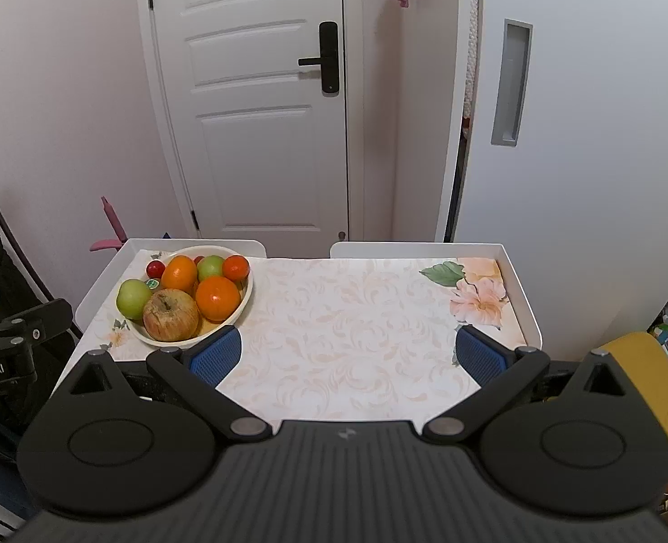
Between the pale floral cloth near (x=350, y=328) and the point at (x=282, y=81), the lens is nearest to the pale floral cloth near (x=350, y=328).
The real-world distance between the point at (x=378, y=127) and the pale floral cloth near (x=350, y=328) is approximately 100.1 centimeters.
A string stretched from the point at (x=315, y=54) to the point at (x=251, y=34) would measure 25.8 centimeters.
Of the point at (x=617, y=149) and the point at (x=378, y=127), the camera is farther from the point at (x=378, y=127).
